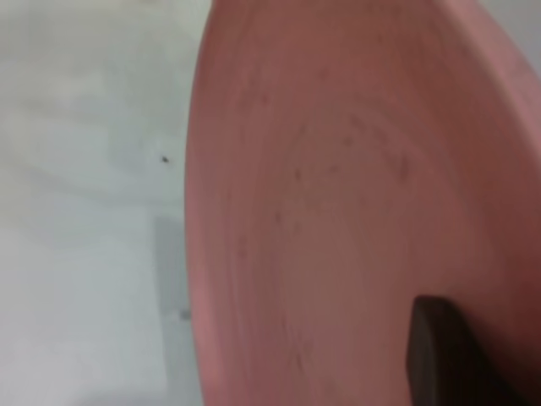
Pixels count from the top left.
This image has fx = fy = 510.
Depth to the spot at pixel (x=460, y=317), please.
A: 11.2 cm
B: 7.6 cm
A: 11.2 cm
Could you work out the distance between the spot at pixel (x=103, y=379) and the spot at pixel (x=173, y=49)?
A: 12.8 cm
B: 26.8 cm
B: 26.8 cm
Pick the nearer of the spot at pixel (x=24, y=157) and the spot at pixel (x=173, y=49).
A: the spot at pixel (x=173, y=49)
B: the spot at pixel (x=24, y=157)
B: the spot at pixel (x=24, y=157)
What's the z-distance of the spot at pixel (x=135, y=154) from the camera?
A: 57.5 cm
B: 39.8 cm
B: 39.8 cm
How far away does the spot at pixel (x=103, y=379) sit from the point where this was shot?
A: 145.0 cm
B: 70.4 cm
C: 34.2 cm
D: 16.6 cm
C: 34.2 cm
